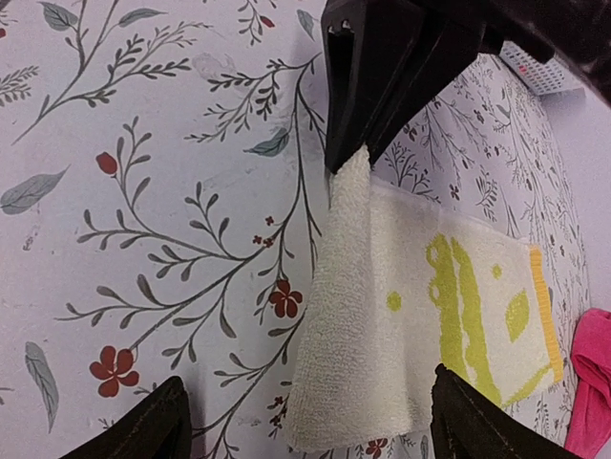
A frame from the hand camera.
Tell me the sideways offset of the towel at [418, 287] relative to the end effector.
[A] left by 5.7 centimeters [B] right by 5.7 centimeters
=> [B]
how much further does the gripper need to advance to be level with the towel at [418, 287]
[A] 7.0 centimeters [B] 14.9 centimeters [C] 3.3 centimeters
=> [A]
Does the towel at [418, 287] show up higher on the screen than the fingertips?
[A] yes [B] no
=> [A]
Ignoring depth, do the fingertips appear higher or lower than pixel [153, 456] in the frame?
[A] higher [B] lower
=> [A]
